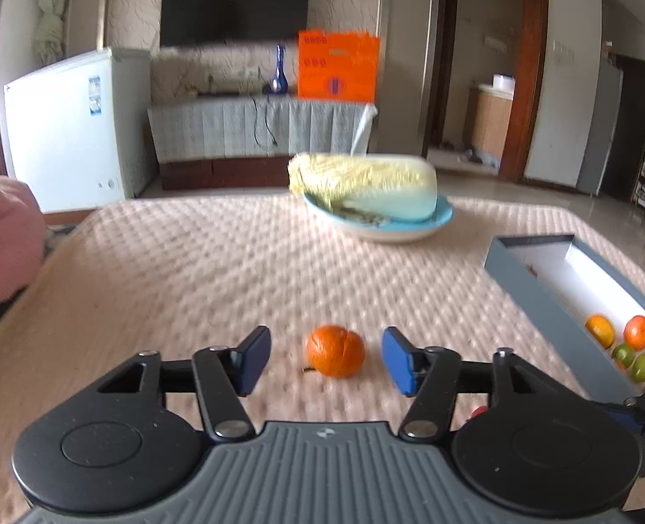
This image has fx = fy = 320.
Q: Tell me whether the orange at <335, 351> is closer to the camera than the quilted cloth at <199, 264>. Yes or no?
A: Yes.
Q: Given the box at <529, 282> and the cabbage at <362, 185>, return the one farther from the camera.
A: cabbage
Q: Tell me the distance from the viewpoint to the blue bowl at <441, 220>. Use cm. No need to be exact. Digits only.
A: 39
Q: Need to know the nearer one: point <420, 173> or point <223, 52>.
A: point <420, 173>
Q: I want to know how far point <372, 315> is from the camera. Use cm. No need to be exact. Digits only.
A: 27
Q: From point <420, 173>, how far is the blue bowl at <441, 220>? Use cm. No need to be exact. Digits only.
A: 7
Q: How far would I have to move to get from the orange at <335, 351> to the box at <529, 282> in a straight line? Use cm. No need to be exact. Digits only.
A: 21
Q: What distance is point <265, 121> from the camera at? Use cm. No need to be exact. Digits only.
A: 154
